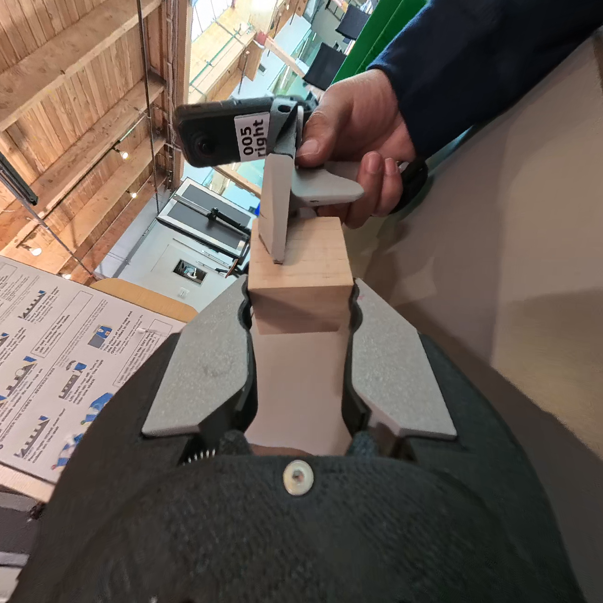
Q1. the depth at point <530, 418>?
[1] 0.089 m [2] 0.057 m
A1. [1]

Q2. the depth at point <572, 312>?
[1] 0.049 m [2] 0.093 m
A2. [2]

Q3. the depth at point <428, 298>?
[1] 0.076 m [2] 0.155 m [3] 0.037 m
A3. [2]

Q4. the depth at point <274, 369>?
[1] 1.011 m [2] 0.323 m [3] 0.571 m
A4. [2]

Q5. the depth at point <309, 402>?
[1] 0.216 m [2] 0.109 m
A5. [1]

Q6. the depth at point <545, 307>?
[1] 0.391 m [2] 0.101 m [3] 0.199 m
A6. [2]

